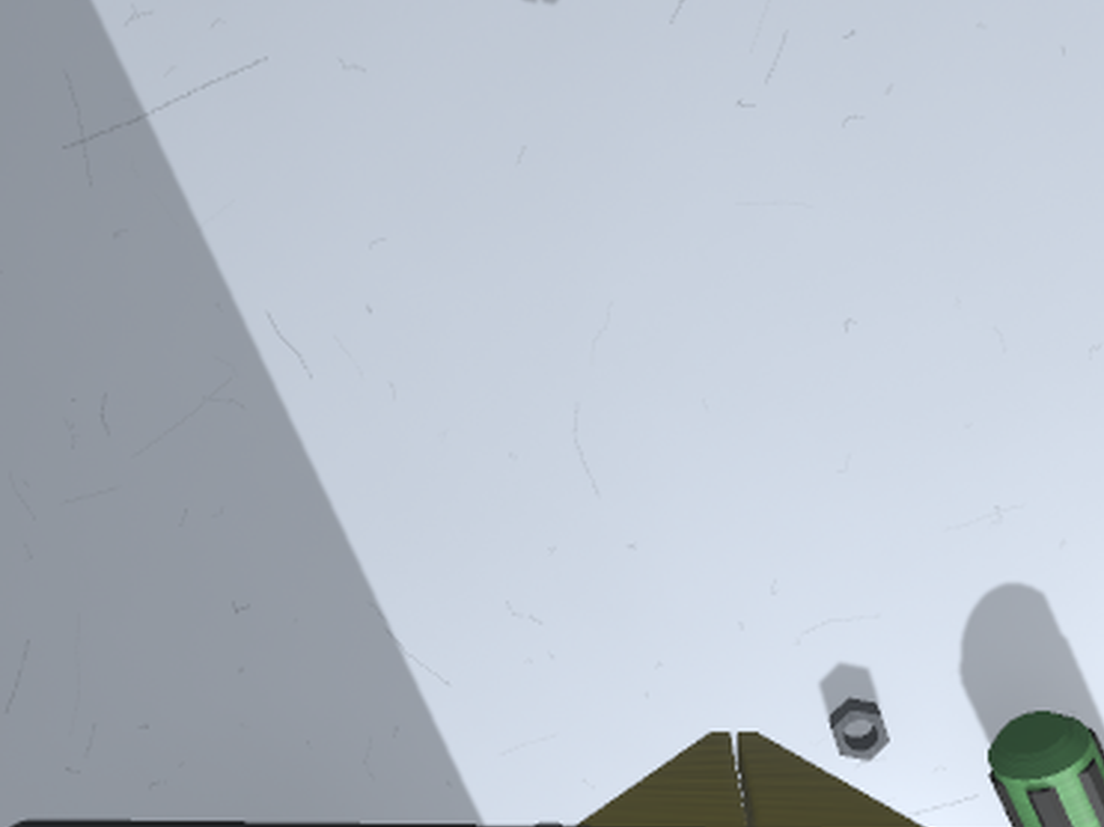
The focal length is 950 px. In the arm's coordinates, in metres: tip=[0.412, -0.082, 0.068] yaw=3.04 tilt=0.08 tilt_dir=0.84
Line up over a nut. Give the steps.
Nut: pixel (867, 742)
Going straight down, the gripper lands at: (725, 571)
Error right in the picture ≈ 0.027 m
Error up in the picture ≈ -0.032 m
Picture right, in the arm's axes = (cos(yaw), sin(yaw)) = (cos(3.04), sin(3.04)) = (-0.995, 0.101)
Picture up, in the arm's axes = (-sin(yaw), cos(yaw)) = (-0.101, -0.995)
Move = error right × picture right + error up × picture up = 0.027 × (-0.995, 0.101) + (-0.032) × (-0.101, -0.995) = (-0.024, 0.035) m
Goal = tip + move = (0.412, -0.082) + (-0.024, 0.035) = (0.388, -0.047) m
Distance to move = √((-0.024)² + 0.035²) = 0.042 m
Lined up before the move (within 0.02 m)? 0.042 ≥ 0.02, so no
